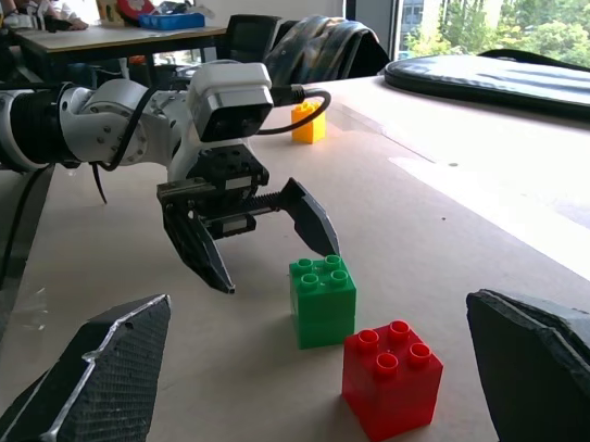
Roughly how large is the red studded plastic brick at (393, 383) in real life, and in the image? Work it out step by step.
Physical size ≈ 4.7 cm
Endpoints: (374, 329), (410, 429)
Apparent size = √((410 − 374)² + (429 − 329)²) = 106 px
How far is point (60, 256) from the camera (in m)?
0.322
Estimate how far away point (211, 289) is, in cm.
27.8
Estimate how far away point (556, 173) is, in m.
0.396
